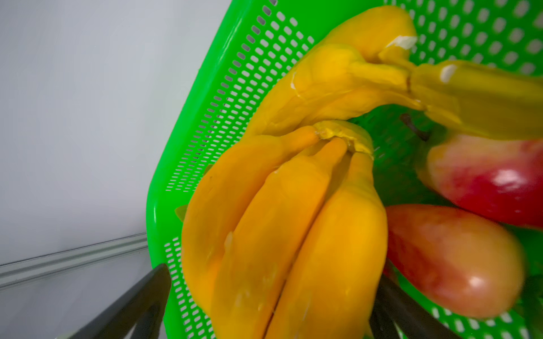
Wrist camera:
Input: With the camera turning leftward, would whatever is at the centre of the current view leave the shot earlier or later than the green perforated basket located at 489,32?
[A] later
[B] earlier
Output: A
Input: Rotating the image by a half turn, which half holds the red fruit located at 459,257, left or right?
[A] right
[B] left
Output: B
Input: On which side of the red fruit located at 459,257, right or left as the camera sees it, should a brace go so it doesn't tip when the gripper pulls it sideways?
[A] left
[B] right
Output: A
